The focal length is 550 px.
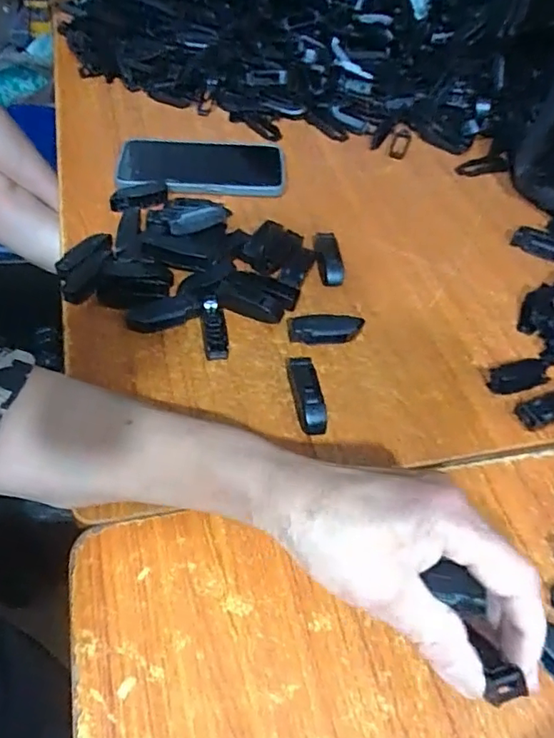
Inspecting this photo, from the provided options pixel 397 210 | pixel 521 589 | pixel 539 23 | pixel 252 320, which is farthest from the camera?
pixel 539 23

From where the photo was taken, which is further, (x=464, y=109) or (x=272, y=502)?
(x=464, y=109)

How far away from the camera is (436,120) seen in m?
0.617

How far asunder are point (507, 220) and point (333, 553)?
16.40 inches

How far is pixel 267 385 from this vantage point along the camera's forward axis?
401 mm

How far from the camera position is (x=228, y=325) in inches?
16.77

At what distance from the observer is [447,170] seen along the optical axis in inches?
23.50

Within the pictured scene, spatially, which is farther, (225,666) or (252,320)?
(252,320)

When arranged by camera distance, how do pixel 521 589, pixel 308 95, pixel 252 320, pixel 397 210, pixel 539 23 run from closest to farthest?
1. pixel 521 589
2. pixel 252 320
3. pixel 397 210
4. pixel 308 95
5. pixel 539 23

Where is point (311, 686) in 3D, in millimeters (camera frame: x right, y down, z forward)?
(15, 157, 302)

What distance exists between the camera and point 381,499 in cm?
27.7

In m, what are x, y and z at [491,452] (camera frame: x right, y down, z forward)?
(0.138, 0.052, 0.395)

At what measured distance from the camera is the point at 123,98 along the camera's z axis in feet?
1.987

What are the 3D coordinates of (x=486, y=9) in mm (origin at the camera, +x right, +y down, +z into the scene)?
(248, -431, 654)

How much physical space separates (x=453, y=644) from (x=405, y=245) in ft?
1.082

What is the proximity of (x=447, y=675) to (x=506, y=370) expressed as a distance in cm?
21.4

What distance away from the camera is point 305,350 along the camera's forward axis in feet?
1.398

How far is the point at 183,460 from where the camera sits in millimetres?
296

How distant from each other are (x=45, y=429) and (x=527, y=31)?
2.451 ft

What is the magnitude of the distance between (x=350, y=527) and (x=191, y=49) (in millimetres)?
571

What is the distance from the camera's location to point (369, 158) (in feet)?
1.944

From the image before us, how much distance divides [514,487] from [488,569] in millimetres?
121
